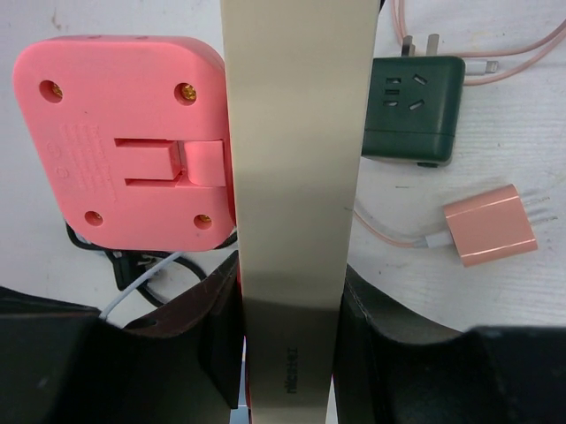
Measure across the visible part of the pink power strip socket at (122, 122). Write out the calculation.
Real size ≈ 6.3 cm
Endpoints: (116, 36), (131, 249)
Size in the image = √((131 − 116)² + (249 − 36)²) = 214 px
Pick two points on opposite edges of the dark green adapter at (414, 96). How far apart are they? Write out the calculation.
Real size ≈ 5.7 cm
Endpoints: (405, 161), (420, 56)
Size in the image = √((420 − 405)² + (161 − 56)²) = 106 px
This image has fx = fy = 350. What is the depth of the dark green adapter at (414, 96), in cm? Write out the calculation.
Distance from the camera = focal length × real size ÷ size in the image = 350 × 5.7 ÷ 106 = 18.8 cm
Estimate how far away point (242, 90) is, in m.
0.072
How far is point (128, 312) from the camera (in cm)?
38.9
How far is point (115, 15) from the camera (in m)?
0.362
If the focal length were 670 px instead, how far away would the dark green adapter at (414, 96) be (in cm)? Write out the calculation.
Distance from the camera = focal length × real size ÷ size in the image = 670 × 5.7 ÷ 106 = 36.0 cm
